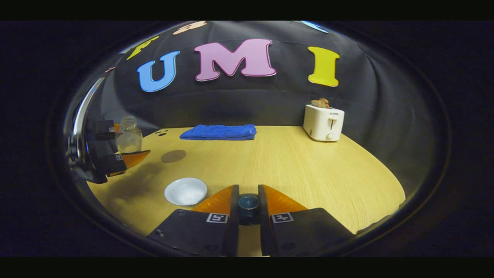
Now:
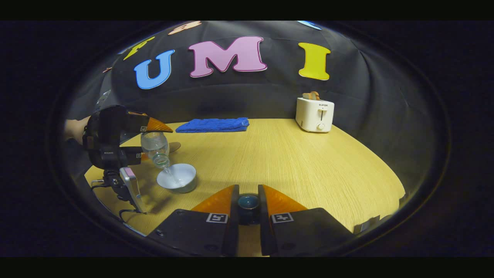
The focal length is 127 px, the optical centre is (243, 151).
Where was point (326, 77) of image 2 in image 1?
[335, 83]
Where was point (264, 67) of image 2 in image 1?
[273, 72]
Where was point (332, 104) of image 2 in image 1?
[342, 112]
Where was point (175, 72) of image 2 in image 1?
[179, 74]
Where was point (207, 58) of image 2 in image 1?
[213, 61]
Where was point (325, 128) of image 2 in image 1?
[335, 137]
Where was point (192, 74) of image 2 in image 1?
[198, 77]
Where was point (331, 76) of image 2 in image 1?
[340, 82]
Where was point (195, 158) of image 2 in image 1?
[203, 168]
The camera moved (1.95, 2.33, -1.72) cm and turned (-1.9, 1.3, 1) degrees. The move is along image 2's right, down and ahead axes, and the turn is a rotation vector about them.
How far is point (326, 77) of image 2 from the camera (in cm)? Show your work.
Same point in image 1: (335, 83)
Lens distortion: too large to triangulate
Depth by eye ≈ 45.1 cm
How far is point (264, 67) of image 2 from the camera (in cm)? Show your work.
Same point in image 1: (273, 72)
Lens distortion: too large to triangulate
Depth by eye ≈ 47.9 cm
